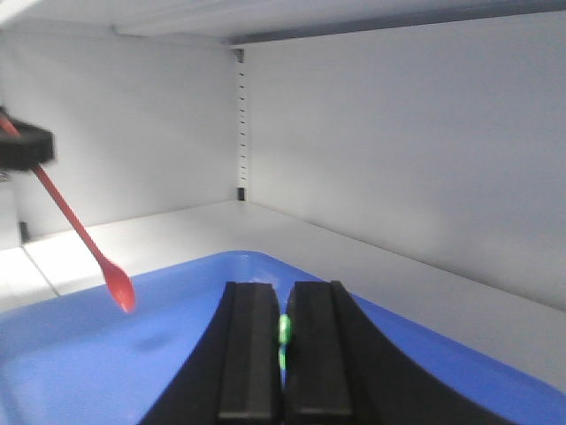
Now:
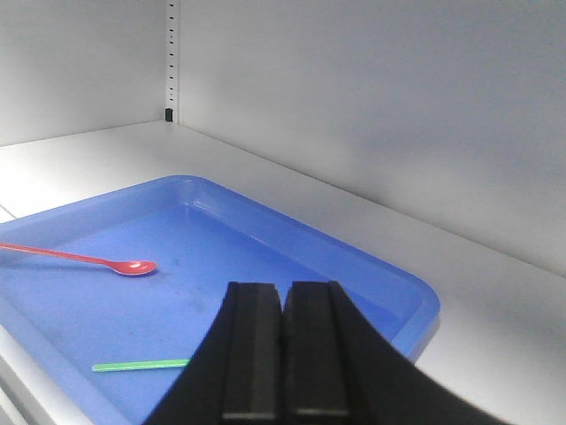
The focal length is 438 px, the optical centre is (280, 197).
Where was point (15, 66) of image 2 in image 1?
[89, 151]
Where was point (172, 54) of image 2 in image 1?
[243, 133]
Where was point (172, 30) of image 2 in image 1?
[242, 110]
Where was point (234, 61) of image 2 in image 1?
[303, 133]
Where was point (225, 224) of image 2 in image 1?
hidden
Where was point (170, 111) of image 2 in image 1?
[242, 190]
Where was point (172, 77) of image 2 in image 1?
[243, 156]
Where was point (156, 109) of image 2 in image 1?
[227, 189]
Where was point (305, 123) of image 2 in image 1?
[383, 191]
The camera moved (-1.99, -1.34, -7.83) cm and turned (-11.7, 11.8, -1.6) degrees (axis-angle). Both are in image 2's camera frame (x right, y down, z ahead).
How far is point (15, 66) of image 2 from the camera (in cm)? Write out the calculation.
In image 1: (89, 151)
Lens distortion: small
With the camera's turn undone = (89, 151) rotated by (11.7, -11.8, 1.6) degrees = (-41, 37)
Disparity in x = -41 - 15 = -56 px
Pixels from centre = -41 - 280 = -321 px
Depth = (focal length · move right - pixels from centre · move ahead) / disparity = (438 · (-1.99) - (-321) · (-7.83)) / (-56) = (-871.62 - 2513.43) / (-56) = -3385.05 / (-56) = 60.4 cm
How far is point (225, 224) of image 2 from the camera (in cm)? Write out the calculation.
In image 1: hidden, so can't triangulate
Depth by eye ≈ 48.1 cm
